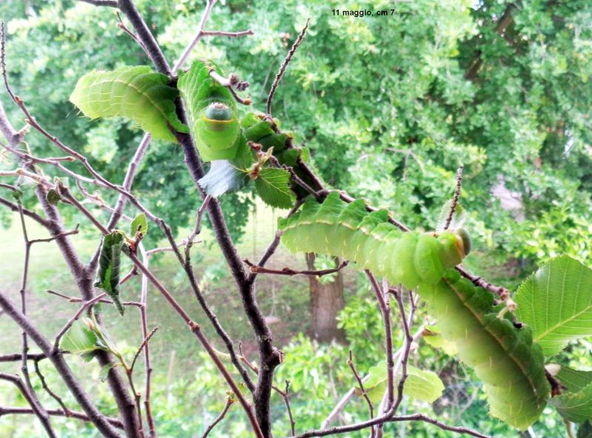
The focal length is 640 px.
Quick one: depth of the thin twig at <293, 271> (centimetres)? From the viewpoint of this photo, the thin twig at <293, 271> is 17.8 cm away.
Length of the thin twig at <293, 271> (longest side) (centimetres)? The maximum extent of the thin twig at <293, 271> is roughly 2.6 cm.
